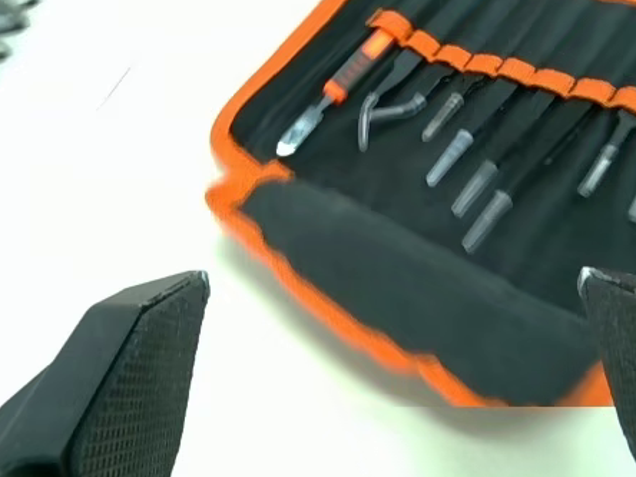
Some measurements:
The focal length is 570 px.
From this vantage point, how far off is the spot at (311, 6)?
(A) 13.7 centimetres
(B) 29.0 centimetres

B

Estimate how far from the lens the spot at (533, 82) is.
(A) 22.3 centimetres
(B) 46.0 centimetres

A

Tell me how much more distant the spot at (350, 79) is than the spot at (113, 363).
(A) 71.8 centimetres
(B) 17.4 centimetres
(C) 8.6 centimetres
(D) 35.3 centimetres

B

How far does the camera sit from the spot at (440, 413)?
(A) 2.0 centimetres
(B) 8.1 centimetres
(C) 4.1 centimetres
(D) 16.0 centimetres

D

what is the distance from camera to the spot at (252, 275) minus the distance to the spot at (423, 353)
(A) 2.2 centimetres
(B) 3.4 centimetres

B

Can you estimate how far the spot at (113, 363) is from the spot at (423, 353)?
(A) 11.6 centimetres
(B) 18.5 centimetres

A

